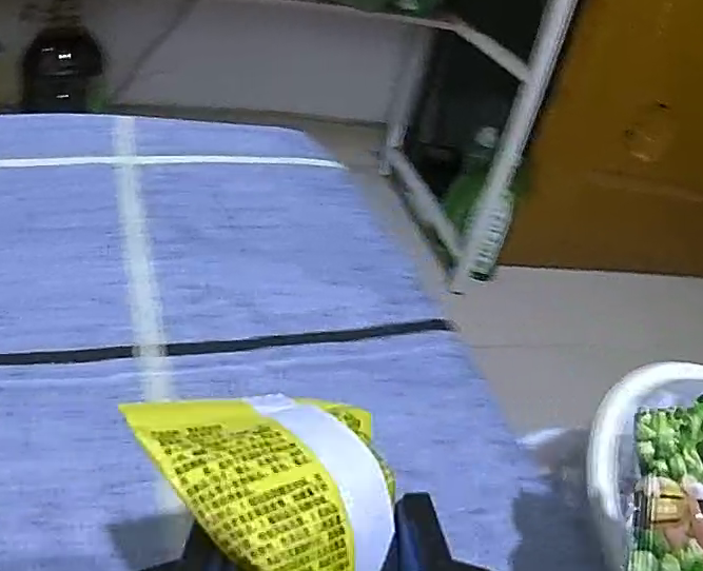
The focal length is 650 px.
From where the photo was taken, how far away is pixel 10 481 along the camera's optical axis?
0.177m

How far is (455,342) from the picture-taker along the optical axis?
28.8 centimetres

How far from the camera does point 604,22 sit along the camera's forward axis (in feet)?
3.059

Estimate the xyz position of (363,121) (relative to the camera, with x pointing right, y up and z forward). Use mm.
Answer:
(27, 352, 1361)

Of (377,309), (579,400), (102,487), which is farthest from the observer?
(579,400)

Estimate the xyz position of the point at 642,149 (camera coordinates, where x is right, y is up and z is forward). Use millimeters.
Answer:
(550, 265, 1122)

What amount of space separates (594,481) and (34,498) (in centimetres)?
23.0

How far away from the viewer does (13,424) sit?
0.640 feet

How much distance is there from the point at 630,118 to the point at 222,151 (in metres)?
0.930

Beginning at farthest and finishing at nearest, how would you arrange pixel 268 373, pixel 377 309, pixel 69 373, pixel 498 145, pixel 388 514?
pixel 498 145 > pixel 377 309 > pixel 268 373 > pixel 69 373 > pixel 388 514

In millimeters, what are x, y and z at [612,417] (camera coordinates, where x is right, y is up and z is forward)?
(132, -64, 302)

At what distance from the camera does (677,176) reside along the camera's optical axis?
1.194 m

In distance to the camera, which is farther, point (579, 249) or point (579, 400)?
point (579, 249)

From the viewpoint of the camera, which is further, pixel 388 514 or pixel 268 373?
pixel 268 373

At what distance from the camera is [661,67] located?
1017 mm

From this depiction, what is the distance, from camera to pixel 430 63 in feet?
4.001

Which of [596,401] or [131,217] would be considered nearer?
[131,217]

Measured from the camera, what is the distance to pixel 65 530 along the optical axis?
17.0 centimetres

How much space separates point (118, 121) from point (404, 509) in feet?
1.111

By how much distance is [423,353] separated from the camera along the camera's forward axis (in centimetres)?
27.7

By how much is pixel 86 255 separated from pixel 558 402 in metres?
0.817

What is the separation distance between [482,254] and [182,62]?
2.165ft

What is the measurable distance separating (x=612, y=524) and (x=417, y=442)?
98 millimetres
